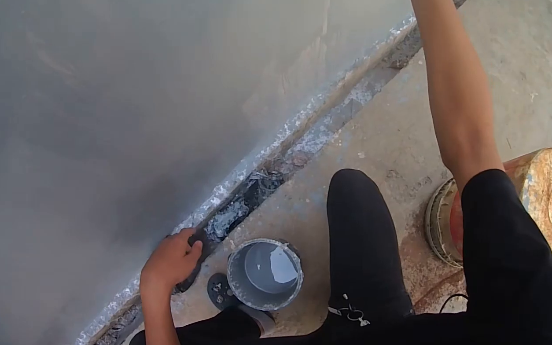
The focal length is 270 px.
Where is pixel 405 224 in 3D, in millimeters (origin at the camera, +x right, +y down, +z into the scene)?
(404, 175, 776)

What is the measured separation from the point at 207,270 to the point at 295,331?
342mm

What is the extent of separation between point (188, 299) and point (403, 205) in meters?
0.775

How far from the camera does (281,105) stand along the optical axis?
813 mm

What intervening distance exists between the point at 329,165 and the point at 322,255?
290 mm

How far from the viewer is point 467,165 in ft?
0.756

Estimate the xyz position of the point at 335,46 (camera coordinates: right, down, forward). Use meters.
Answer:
(0.179, -0.394, 0.762)

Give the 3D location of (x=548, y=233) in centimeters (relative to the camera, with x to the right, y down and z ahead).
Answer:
(50.3, 14.2, 30.4)

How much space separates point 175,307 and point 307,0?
99.1 centimetres

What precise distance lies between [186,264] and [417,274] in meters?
0.713

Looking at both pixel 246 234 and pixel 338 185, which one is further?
pixel 246 234

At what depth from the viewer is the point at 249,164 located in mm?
885

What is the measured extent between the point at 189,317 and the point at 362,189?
702 mm

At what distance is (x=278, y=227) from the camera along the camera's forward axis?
827mm

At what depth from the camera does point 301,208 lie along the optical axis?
83.8 centimetres

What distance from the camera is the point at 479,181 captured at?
8.51 inches

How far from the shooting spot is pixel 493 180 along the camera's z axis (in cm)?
20.4

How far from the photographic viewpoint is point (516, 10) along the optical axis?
34.24 inches

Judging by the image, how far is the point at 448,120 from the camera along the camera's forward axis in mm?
250
